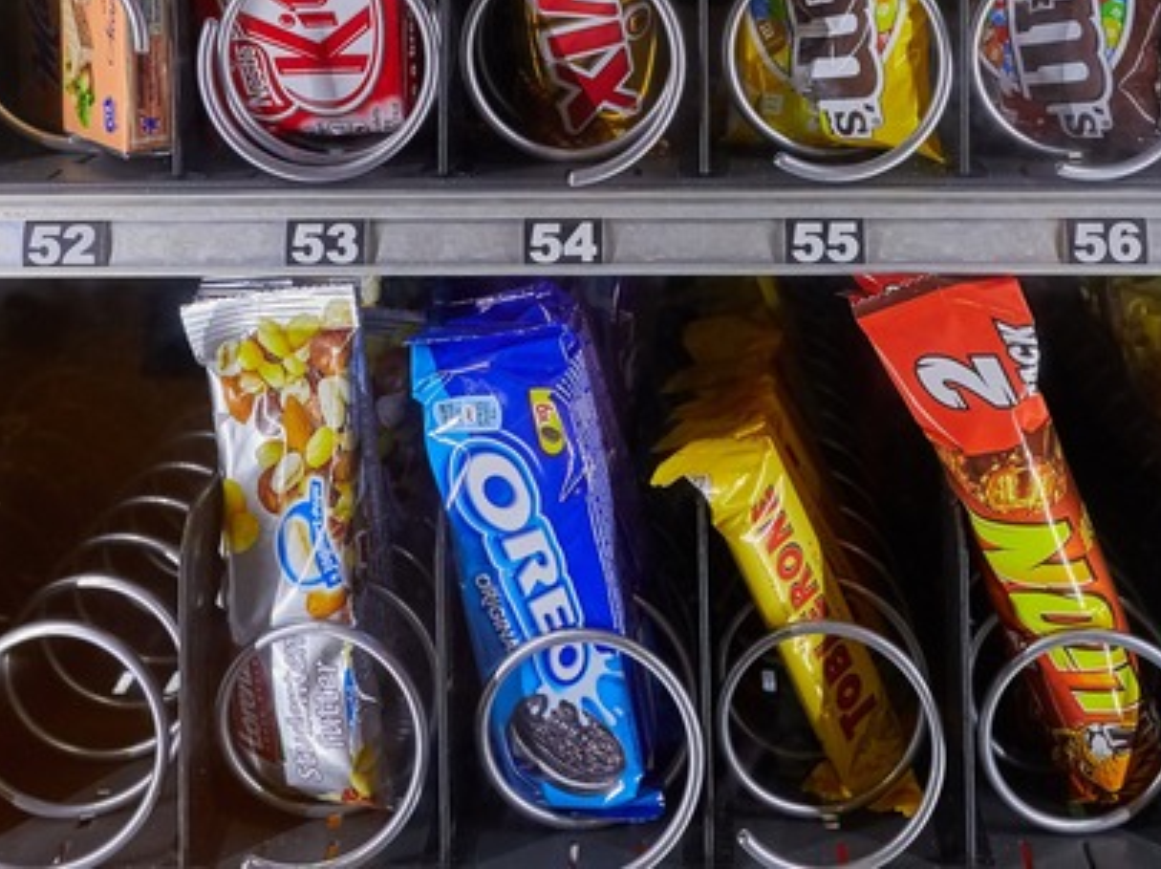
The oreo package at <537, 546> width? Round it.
4 centimetres
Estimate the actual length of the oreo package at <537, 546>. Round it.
14 centimetres
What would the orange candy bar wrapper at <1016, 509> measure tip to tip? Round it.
15 centimetres
